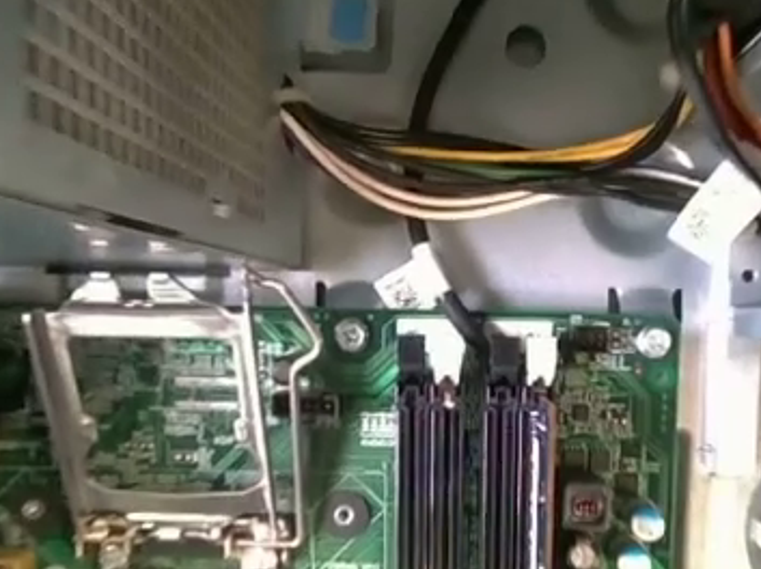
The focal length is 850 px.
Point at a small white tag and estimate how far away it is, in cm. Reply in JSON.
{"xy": [725, 207], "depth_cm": 17.7}
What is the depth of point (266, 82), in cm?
17.1
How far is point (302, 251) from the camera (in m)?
0.209
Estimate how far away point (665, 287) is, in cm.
21.3
